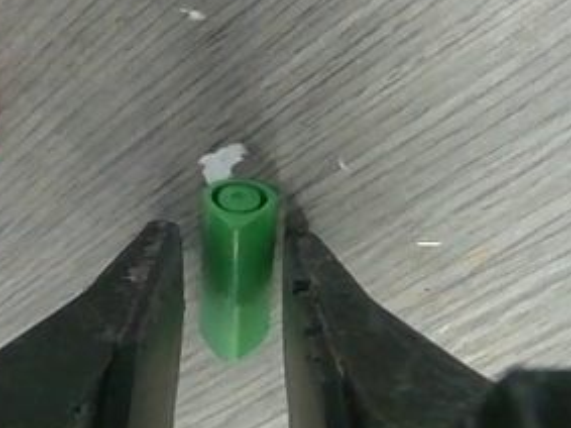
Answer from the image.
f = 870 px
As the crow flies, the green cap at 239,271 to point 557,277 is 5.5 centimeters.
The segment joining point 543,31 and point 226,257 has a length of 5.9 centimeters.
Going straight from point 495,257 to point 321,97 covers 4.3 centimeters.
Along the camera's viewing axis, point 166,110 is 13.7 centimeters out.
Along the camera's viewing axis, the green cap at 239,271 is 14.2 centimeters out.
